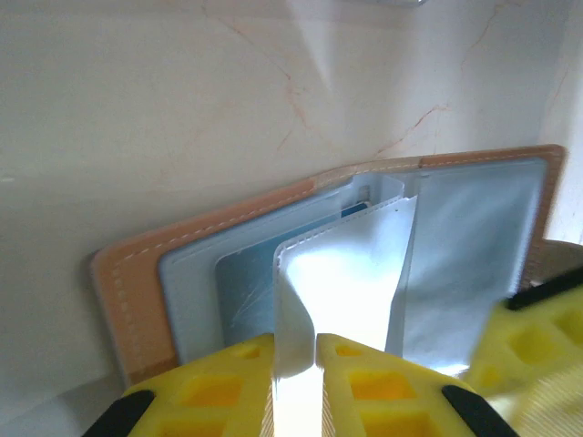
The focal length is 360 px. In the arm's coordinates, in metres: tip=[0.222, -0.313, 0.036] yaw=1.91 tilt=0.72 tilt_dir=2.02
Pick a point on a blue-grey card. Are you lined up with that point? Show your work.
Blue-grey card: pixel (244, 288)
Spot straight below the gripper: (297, 351)
Offset right in the picture: about -0.005 m
Offset up in the picture: about 0.015 m
Picture right, in the arm's axes = (cos(yaw), sin(yaw)) = (cos(1.91), sin(1.91)) = (-0.333, 0.943)
Picture up, in the arm's axes = (-sin(yaw), cos(yaw)) = (-0.943, -0.333)
Move = offset right * picture right + offset up * picture up = -0.005 * (-0.333, 0.943) + 0.015 * (-0.943, -0.333) = (-0.012, -0.010) m
New position = tip + move = (0.222, -0.313) + (-0.012, -0.010) = (0.210, -0.323) m
Length of the move = sqrt((-0.012)^2 + (-0.010)^2) = 0.016 m
Lined up (within 0.02 m)? 0.016 < 0.02, so yes
